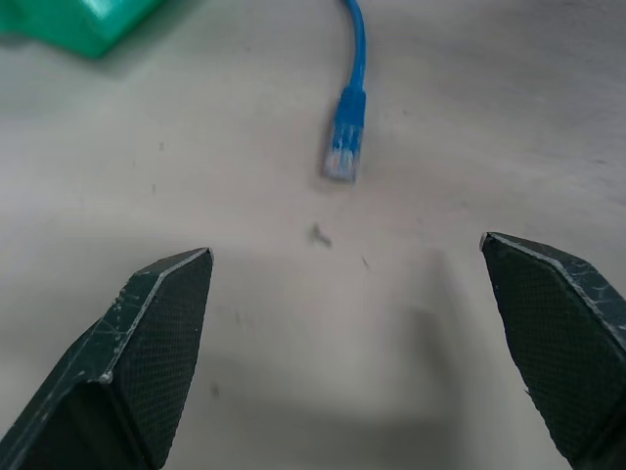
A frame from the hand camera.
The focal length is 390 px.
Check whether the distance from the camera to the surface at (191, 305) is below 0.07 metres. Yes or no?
no
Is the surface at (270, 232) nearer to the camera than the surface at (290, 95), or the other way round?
surface at (270, 232)
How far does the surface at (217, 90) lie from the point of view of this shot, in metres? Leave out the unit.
0.150
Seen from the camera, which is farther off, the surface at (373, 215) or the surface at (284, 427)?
surface at (373, 215)
